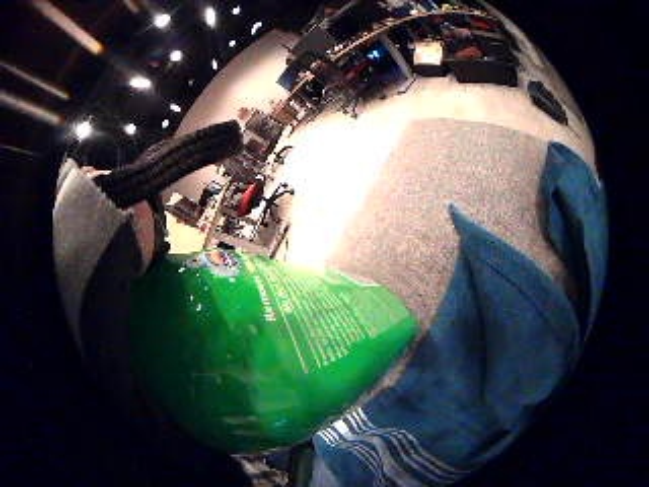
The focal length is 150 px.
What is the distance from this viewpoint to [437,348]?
85 mm

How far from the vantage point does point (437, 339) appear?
88 millimetres

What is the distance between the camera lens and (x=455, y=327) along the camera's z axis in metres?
0.083
